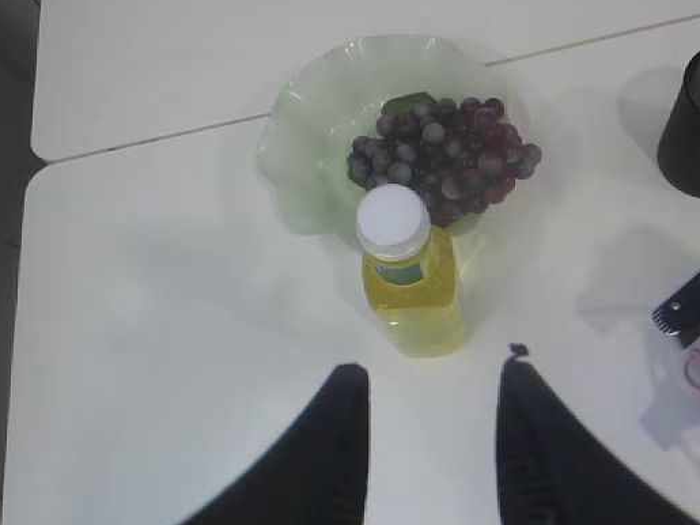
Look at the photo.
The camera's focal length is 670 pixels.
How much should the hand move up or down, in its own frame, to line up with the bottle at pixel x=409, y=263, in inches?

Down by 3.1 inches.

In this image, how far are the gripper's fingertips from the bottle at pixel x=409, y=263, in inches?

10.6 inches.

